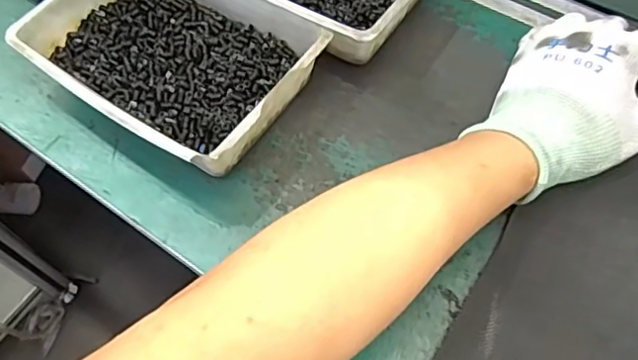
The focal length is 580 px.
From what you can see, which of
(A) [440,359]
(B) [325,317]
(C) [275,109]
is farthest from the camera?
(C) [275,109]

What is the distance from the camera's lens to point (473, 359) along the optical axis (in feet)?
1.16

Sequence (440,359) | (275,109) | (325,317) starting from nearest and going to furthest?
(325,317) → (440,359) → (275,109)

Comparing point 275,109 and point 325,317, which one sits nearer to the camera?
point 325,317

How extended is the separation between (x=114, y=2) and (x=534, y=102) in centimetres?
33.6

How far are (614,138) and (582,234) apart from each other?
2.49 inches

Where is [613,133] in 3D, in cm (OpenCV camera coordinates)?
(18.1, -3.0, 36.3)

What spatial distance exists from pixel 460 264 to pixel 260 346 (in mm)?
185

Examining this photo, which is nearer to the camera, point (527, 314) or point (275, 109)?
point (527, 314)

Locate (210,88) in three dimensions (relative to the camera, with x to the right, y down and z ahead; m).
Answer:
(-0.079, -0.067, 0.420)

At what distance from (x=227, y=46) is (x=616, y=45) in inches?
10.60

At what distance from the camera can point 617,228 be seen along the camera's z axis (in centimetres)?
38.0

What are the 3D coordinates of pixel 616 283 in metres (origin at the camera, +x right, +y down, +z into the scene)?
(0.181, 0.062, 0.367)

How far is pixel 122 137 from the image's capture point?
1.419ft

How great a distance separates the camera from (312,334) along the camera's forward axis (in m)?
0.25

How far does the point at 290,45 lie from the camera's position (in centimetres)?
43.8

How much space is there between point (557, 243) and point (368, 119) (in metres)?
0.15

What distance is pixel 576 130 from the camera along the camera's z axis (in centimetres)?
35.8

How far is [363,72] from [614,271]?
0.21 m

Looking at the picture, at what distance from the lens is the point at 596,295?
36.3 cm

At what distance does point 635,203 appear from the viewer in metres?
0.39

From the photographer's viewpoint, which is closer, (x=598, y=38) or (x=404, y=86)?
(x=598, y=38)

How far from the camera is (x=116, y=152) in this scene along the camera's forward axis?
0.43 m
